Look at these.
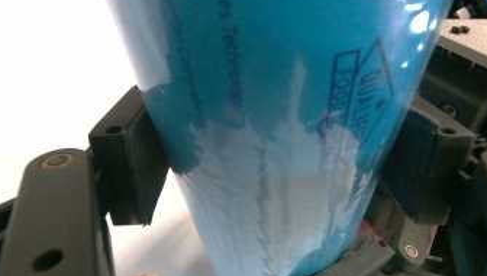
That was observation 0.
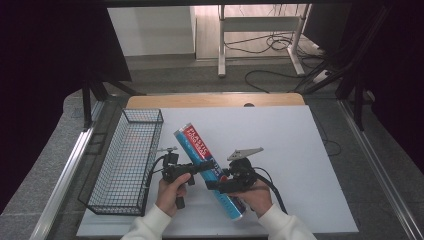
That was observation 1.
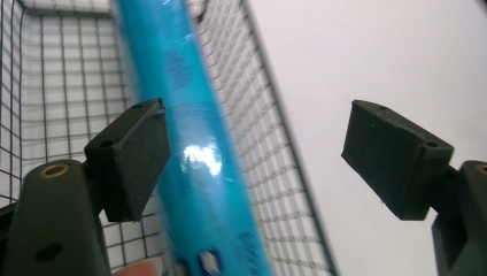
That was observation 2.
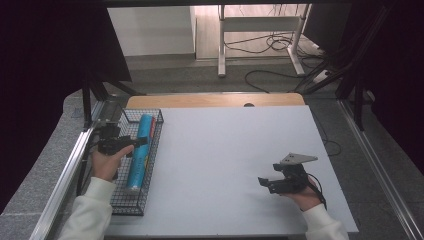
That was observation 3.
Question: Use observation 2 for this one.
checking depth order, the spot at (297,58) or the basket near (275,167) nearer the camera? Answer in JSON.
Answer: {"value": "basket near (275,167)"}

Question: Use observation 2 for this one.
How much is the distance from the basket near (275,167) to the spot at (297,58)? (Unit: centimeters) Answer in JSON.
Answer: {"value_cm": 13.6}

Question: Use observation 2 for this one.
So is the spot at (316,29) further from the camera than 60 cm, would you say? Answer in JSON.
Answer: {"value": false}

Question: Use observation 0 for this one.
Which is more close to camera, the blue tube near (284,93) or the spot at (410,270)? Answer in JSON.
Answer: {"value": "blue tube near (284,93)"}

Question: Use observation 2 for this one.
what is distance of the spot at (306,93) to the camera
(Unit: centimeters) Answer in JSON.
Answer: {"value_cm": 26.6}

